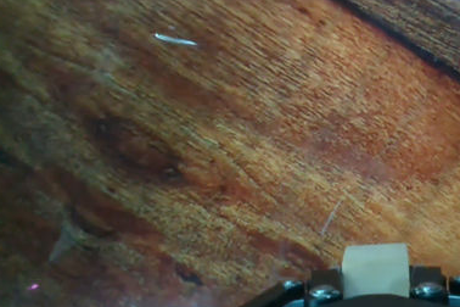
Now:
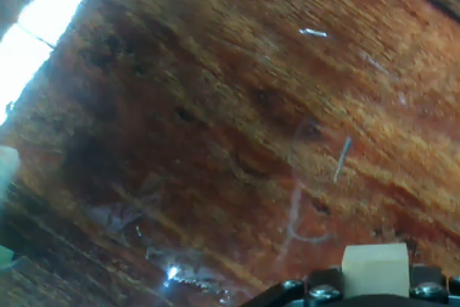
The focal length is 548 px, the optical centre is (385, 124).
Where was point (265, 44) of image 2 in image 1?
[106, 57]
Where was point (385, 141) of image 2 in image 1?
[272, 182]
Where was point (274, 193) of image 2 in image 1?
[124, 258]
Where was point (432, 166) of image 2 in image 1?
[338, 213]
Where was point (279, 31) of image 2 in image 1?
[123, 39]
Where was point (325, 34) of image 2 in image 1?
[185, 41]
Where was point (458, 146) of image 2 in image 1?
[371, 185]
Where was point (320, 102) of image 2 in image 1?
[182, 133]
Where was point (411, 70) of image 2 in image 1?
[304, 85]
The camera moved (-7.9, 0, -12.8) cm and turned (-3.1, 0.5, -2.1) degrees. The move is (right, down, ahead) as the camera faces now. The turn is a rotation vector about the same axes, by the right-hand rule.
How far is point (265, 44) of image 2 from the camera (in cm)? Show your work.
Match in image 1: (106, 57)
Lens distortion: small
With the camera's turn undone = (106, 57) rotated by (3.1, -0.5, 2.1) degrees = (101, 16)
Parallax in x = 101 − 265 = -164 px
Pixels from centre = 101 − 385 = -284 px
Depth = (focal length × move right − pixels from centre × move ahead) ÷ parallax = (548 × (-7.9) − (-284) × (-12.8)) ÷ (-164) = (-4329.2 − 3635.2) ÷ (-164) = -7964.4 ÷ (-164) = 48.6 cm
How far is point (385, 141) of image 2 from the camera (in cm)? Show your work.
Match in image 1: (272, 182)
Lens distortion: small
With the camera's turn undone = (272, 182) rotated by (3.1, -0.5, 2.1) degrees = (266, 148)
Parallax in x = 266 − 385 = -119 px
Pixels from centre = 266 − 385 = -119 px
Depth = (focal length × move right − pixels from centre × move ahead) ÷ parallax = (548 × (-7.9) − (-119) × (-12.8)) ÷ (-119) = (-4329.2 − 1523.2) ÷ (-119) = -5852.4 ÷ (-119) = 49.2 cm
